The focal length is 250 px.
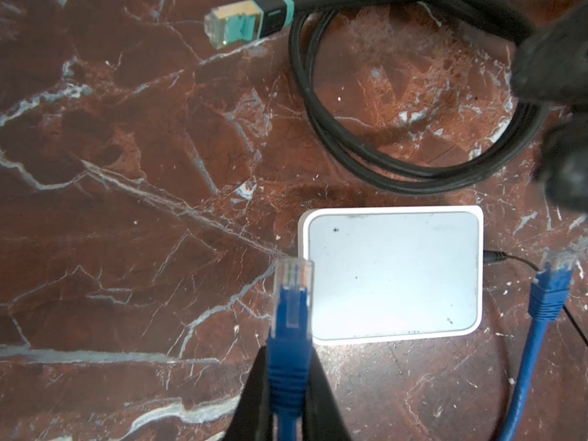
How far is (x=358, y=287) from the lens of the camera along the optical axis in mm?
136

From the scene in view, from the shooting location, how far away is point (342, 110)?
15.3 centimetres

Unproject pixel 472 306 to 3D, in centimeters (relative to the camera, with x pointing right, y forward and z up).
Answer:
(10.3, 14.5, -4.6)

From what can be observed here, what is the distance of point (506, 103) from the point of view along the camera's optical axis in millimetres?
166

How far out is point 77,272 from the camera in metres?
0.139

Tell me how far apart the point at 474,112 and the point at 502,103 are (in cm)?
2.1

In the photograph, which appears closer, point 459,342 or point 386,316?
point 386,316

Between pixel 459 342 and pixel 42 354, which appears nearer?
pixel 42 354

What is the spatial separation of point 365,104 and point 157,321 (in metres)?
0.177

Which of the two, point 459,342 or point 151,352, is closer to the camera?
point 151,352

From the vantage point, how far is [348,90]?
15.3 cm

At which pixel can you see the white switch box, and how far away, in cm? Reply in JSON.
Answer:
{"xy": [393, 274], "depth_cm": 13.8}

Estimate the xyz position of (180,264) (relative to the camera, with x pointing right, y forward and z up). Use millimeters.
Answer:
(-68, 146, -24)

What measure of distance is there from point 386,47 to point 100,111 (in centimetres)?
17.3

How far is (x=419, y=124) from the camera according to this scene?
0.160 meters

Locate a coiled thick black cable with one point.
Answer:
(413, 168)

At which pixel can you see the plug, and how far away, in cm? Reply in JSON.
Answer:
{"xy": [492, 256], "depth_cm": 15.6}

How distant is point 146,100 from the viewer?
14.0 centimetres

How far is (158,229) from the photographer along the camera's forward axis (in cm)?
14.4

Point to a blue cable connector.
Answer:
(290, 302)

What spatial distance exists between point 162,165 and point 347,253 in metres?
0.115
